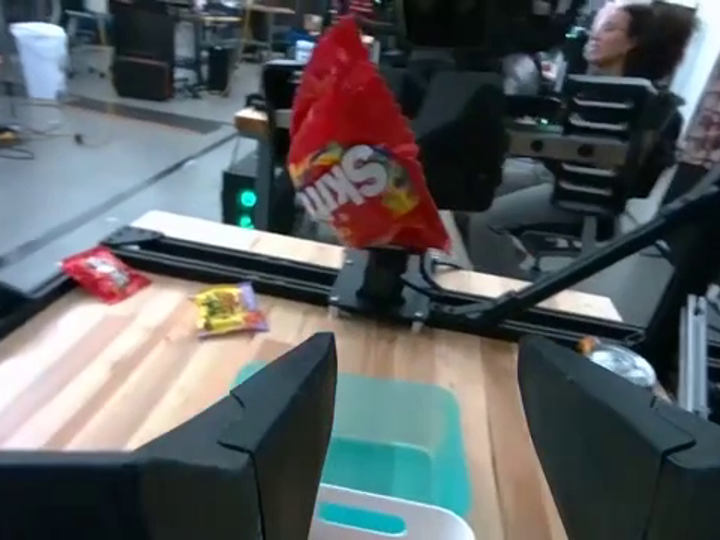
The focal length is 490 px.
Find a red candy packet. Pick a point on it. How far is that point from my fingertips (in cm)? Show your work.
Where the fingertips would meet: pixel (433, 359), depth ≈ 11.0 cm
Red candy packet: pixel (101, 272), depth ≈ 58.7 cm
Ahead = object depth − fingertip depth = 58.7 − 11.0 = 47.7 cm
Right of the fingertips ≈ -35.9 cm
Down from the fingertips ≈ -2.2 cm
Total distance = √(ahead² + right² + down²) = √(47.7² + (-35.9)² + (-2.2)²) = 59.7 cm
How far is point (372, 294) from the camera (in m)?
0.63
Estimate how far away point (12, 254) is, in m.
2.25
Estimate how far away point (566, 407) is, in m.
0.08
